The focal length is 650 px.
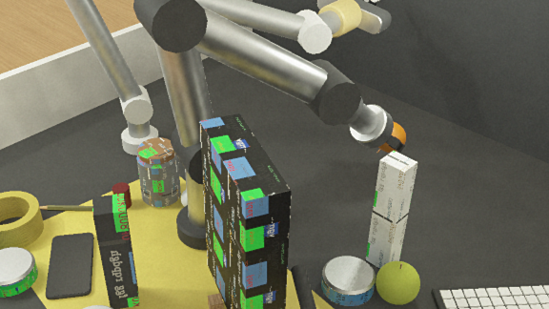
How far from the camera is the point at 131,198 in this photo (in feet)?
3.95

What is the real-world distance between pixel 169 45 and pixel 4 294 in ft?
1.58

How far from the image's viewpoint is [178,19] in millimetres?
864

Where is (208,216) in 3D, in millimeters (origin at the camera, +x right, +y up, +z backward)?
(-102, -95, -999)

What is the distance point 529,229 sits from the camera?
118.2 cm

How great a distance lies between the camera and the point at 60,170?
1.29 m

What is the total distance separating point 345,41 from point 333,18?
0.40 metres

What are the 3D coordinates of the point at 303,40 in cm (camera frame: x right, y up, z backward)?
(5.1, 20.1, -114.7)

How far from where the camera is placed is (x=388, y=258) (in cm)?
106.2

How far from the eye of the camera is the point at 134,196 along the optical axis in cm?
123.2

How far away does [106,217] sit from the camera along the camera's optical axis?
2.947 feet

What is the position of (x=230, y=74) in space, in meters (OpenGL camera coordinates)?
(-0.112, 0.200, -1.634)

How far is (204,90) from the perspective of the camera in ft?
3.17

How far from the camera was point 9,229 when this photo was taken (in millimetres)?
1079
